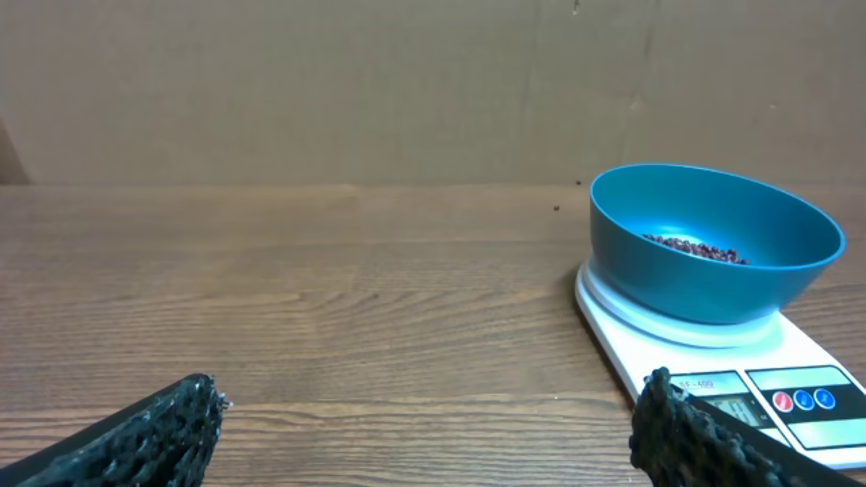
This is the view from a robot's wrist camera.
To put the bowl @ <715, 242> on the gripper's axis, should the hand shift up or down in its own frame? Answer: You'd move down.
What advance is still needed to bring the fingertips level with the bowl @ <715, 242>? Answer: Estimated 28.1 centimeters.
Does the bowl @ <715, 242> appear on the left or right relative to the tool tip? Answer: Right!
